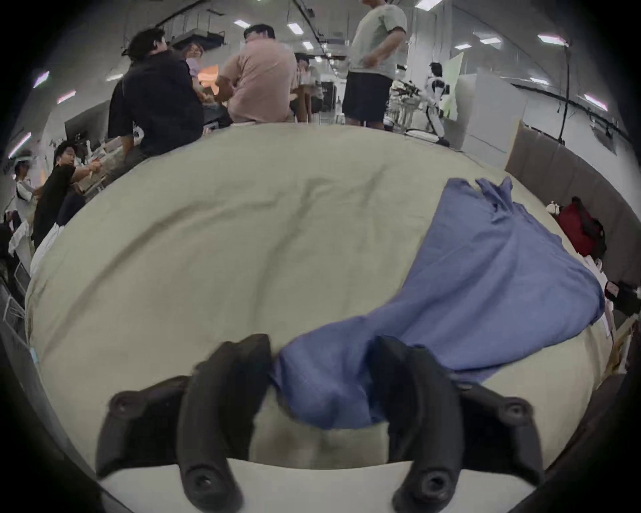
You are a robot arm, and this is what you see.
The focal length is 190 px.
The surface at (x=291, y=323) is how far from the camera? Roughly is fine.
12 centimeters
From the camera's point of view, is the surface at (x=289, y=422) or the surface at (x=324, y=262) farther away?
The surface at (x=324, y=262)
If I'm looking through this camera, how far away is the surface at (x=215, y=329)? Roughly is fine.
11 centimeters
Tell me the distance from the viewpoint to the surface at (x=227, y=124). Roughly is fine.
125 centimeters
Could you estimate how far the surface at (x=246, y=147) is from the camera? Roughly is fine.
43 centimeters
